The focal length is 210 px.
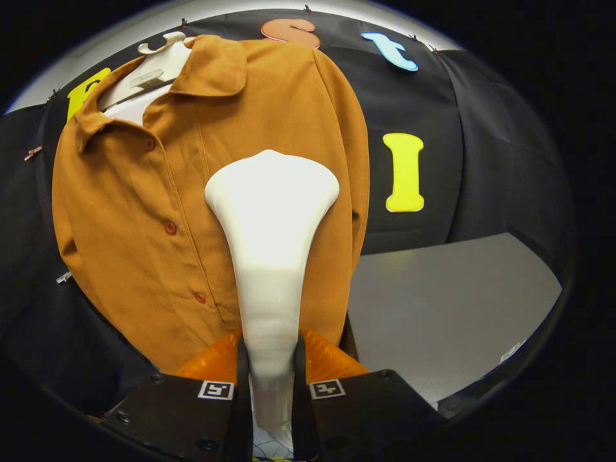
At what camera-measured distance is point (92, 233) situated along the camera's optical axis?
6.06 inches

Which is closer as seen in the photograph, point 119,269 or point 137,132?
point 137,132

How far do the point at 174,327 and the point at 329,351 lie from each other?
0.238 metres

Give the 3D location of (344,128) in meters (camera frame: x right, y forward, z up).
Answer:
(0.038, 0.174, 0.110)

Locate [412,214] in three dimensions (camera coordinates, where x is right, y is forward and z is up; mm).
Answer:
(392, 710, 72)

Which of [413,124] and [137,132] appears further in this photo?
[413,124]

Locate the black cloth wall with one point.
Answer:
(473, 141)

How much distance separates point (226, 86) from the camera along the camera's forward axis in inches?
5.05

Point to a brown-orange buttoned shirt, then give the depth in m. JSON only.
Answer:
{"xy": [140, 212], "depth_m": 0.165}

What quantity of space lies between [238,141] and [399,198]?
640 mm

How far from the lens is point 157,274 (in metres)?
0.191

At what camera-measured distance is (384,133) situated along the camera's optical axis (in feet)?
1.869

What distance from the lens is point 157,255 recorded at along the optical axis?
0.183 m

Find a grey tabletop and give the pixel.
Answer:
[448,308]

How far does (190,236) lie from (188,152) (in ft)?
0.302

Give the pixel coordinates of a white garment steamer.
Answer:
(271,218)

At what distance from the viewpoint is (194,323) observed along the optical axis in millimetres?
215

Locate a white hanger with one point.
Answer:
(159,64)

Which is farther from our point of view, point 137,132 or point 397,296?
point 397,296

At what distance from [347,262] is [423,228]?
0.690 metres

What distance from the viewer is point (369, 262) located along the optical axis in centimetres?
33.4

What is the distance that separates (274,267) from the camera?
11.5 centimetres
